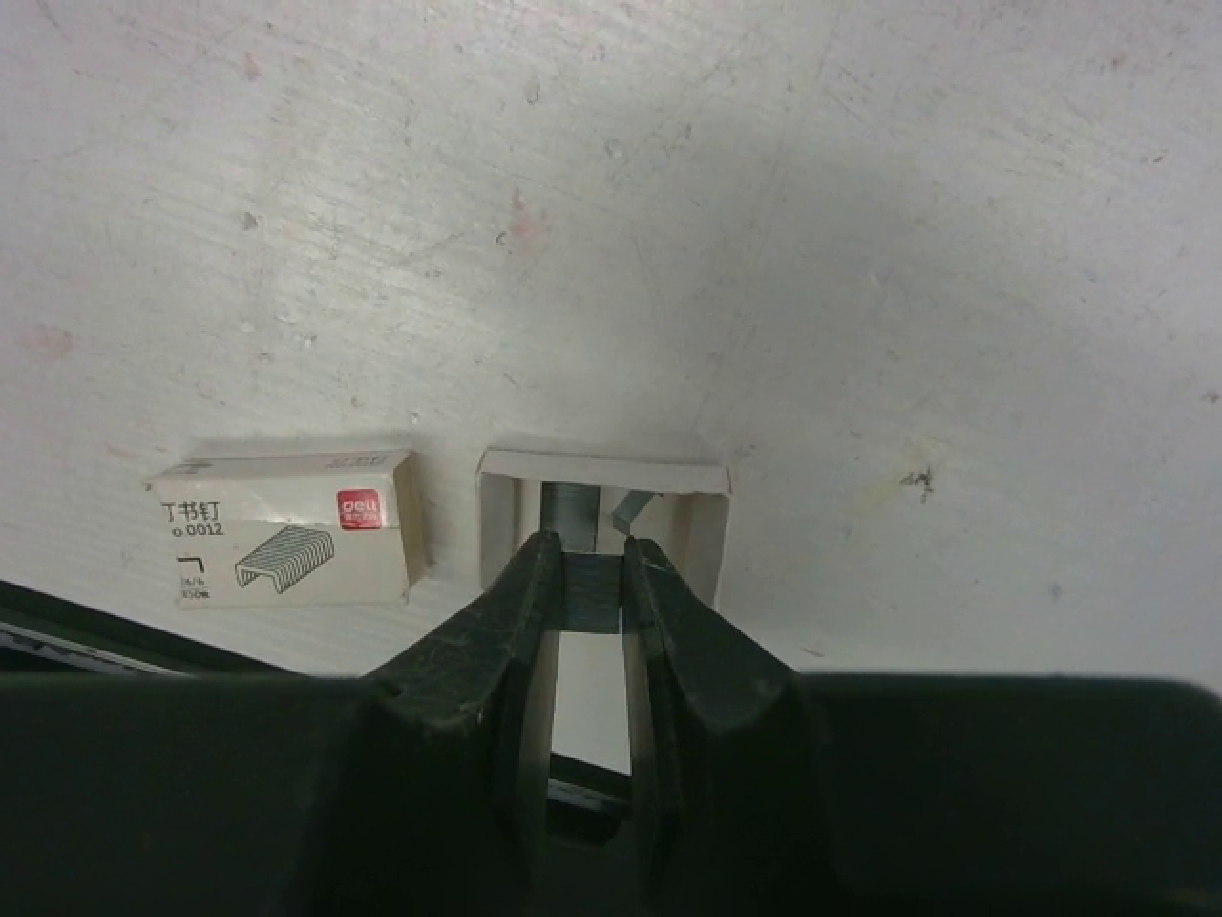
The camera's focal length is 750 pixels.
What's the small white staple box at pixel x=298, y=530's width?
About 31 millimeters.
Can you estimate how long the small white staple box at pixel x=298, y=530 is?
Approximately 50 millimeters.
